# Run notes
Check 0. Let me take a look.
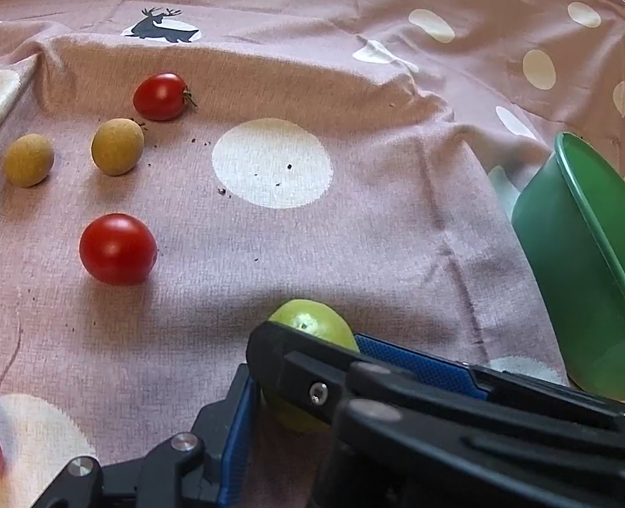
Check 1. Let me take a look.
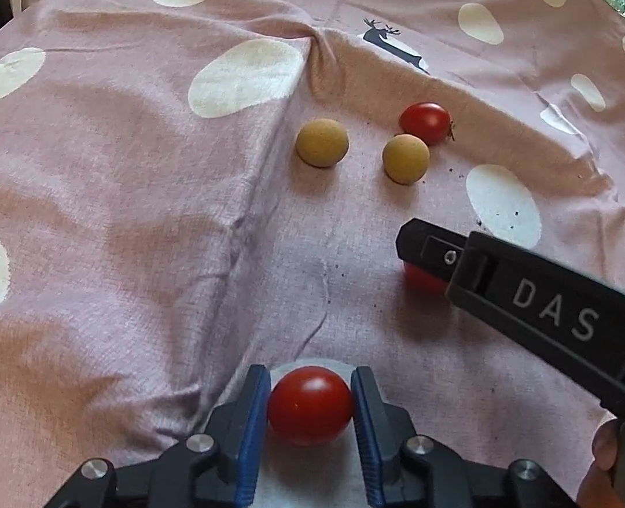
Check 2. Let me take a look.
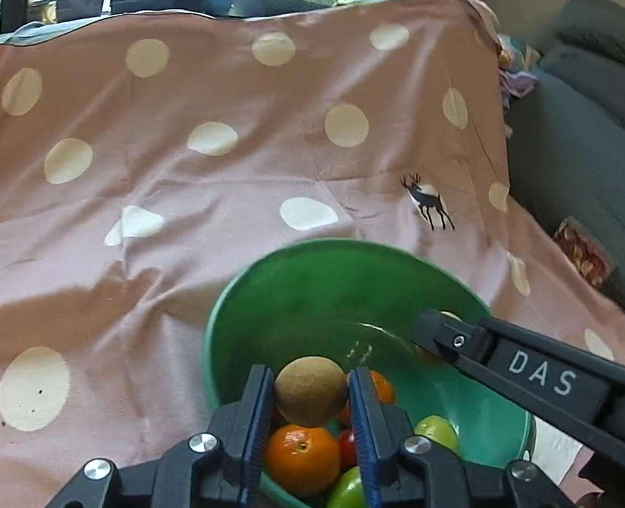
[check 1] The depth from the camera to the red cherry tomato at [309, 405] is 100mm.
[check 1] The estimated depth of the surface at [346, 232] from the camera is 165mm.
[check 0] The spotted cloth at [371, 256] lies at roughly 169mm from the camera.
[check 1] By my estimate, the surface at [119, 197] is 143mm from the camera.
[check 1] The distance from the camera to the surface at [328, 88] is 205mm.
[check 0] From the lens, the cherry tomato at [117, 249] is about 109mm away.
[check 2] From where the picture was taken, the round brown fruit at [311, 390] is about 114mm away.
